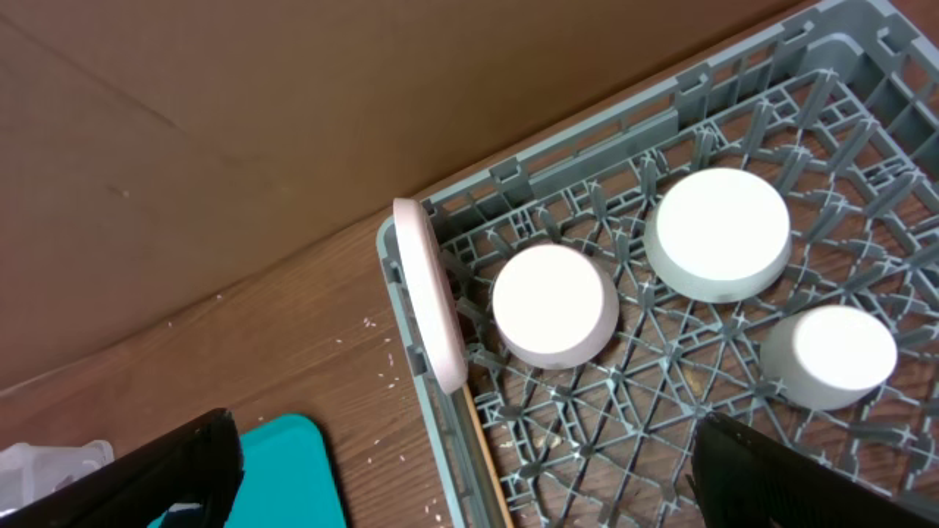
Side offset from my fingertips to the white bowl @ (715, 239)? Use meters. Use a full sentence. The side offset from the fingertips to the white bowl @ (715, 239) works out to 0.199 meters right.
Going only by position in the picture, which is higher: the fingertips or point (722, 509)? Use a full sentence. In the picture, the fingertips appear higher than point (722, 509).
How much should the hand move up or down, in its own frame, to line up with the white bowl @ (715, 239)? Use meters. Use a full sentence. The up/down move of the end effector in its own frame that lines it up with the white bowl @ (715, 239) is 0.071 meters down.
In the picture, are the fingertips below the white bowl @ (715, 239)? Yes.
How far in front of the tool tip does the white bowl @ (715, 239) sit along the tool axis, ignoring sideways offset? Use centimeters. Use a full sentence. Ignoring sideways offset, the white bowl @ (715, 239) is ahead of the fingertips along the gripper's axis by 28.3 centimeters.
